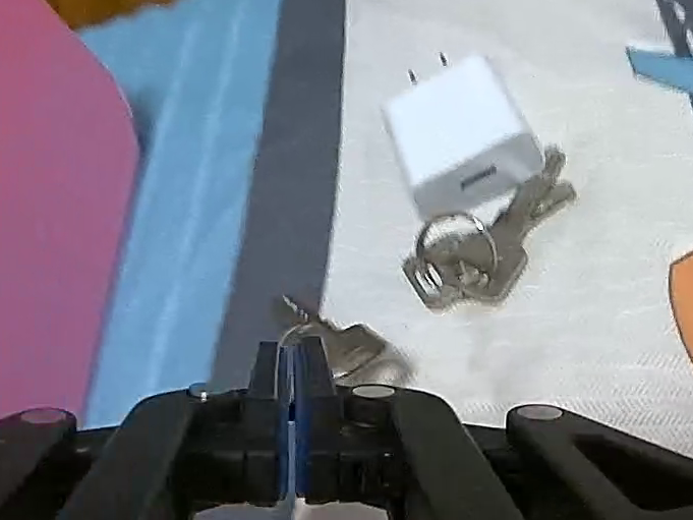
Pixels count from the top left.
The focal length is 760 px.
**Question:** Give the depth of the white charger relative to the camera. Answer in centimeters. Round it. Number only.
**Answer:** 22

**Question:** Planning a pinch grasp: is the white charger narrower than the 2.5 cm finger gap?
**Answer:** No

